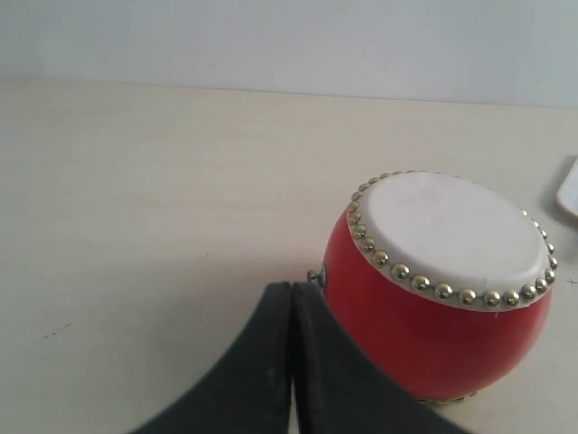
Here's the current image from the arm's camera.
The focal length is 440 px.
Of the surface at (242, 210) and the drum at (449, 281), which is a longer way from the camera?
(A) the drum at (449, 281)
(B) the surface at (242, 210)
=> B
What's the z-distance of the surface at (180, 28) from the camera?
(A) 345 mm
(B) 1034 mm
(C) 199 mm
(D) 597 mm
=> D
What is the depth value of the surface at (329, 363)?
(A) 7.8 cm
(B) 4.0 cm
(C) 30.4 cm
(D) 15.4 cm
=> A
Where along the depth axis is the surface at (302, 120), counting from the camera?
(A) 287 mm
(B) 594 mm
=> B
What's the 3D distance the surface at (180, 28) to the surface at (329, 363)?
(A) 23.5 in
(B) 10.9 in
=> A
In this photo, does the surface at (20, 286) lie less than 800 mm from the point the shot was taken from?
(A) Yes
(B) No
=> A
